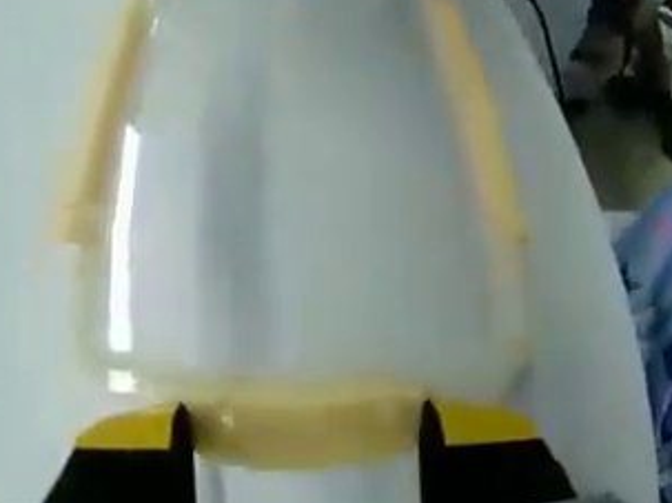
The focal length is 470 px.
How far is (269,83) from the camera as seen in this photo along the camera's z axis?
8.46 inches

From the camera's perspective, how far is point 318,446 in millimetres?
117

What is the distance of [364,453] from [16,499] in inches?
7.85

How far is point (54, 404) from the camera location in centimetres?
20.0

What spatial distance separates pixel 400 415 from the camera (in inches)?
4.59

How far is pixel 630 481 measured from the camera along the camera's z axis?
20.4 centimetres

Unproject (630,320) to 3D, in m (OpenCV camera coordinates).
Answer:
(0.176, 0.047, 0.238)

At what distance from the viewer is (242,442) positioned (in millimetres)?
115

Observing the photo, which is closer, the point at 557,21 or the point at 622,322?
the point at 622,322

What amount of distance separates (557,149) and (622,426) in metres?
0.18

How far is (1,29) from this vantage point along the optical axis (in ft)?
0.94

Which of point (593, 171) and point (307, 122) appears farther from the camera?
point (593, 171)

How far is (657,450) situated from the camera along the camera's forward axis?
9.90 inches

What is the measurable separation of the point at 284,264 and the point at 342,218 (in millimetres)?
32

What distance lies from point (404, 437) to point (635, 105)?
1536 mm

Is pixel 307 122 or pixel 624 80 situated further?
pixel 624 80

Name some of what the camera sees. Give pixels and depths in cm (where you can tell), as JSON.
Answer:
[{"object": "clear storage box", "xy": [298, 189]}, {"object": "yellow end latch", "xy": [307, 424], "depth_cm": 11.6}]

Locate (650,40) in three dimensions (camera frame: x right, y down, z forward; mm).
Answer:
(1002, -603, 1103)
